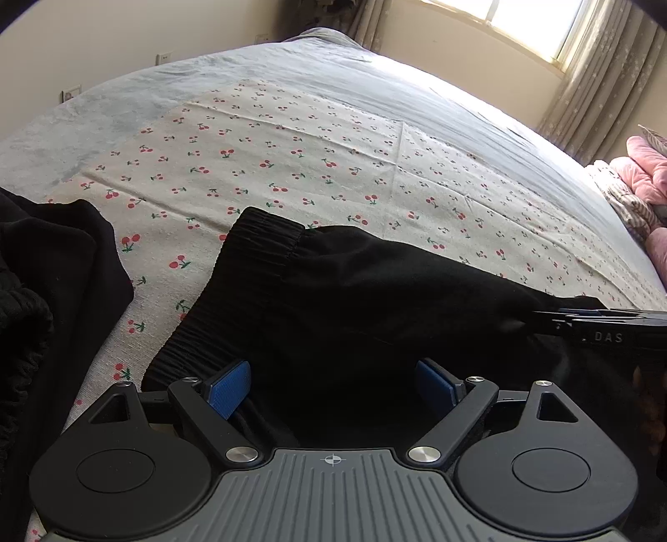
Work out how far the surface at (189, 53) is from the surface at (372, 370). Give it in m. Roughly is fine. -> 1.71 m
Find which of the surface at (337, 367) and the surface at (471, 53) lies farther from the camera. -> the surface at (471, 53)
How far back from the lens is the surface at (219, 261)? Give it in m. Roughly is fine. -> 0.17 m
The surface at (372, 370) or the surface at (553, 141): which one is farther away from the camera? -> the surface at (553, 141)
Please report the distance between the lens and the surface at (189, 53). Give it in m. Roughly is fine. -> 1.10 m
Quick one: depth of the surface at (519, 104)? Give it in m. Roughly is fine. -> 1.78 m
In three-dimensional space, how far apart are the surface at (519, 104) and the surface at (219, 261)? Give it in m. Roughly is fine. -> 2.61 m
